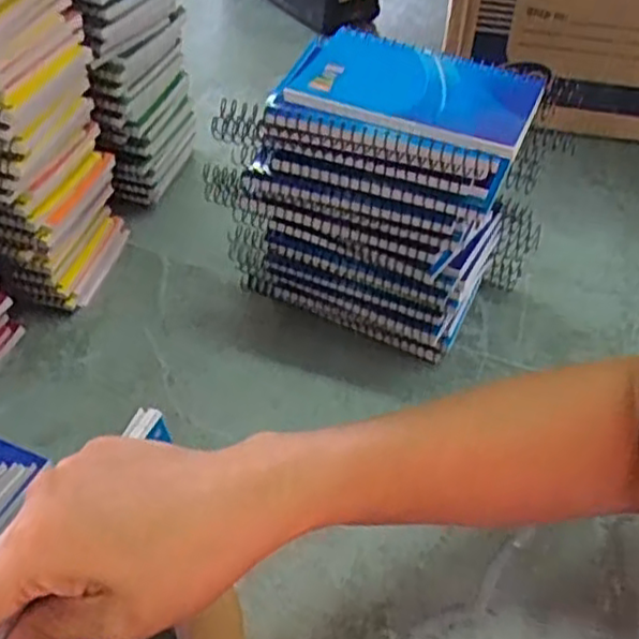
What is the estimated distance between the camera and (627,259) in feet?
1.91

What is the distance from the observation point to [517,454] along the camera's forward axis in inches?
12.06

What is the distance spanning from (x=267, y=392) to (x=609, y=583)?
0.23 metres

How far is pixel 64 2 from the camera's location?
464mm

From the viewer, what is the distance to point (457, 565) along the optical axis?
1.331 ft

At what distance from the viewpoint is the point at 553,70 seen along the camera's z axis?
0.66m

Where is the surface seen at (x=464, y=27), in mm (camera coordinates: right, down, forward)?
(126, -253, 651)

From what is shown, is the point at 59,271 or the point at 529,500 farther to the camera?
the point at 59,271

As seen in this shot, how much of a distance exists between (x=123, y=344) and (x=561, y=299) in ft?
1.04

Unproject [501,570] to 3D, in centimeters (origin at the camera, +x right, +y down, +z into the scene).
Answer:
(10.0, 13.9, 40.3)

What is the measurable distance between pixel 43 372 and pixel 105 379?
42 millimetres

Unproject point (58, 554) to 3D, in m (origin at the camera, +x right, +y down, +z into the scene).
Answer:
(-0.080, 0.073, 0.232)

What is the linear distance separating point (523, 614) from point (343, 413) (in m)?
0.16

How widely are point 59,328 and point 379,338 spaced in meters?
0.22

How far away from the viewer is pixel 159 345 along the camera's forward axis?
512mm

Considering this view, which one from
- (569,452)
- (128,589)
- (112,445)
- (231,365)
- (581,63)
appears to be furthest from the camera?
(581,63)

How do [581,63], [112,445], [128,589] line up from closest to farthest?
[128,589] < [112,445] < [581,63]

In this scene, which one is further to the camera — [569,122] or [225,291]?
[569,122]

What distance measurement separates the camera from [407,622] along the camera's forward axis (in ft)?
1.26

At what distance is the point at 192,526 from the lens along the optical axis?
0.24m

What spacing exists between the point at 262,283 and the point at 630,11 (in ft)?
1.25

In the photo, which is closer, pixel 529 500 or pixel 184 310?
pixel 529 500

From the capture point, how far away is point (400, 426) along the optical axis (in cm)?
29.7
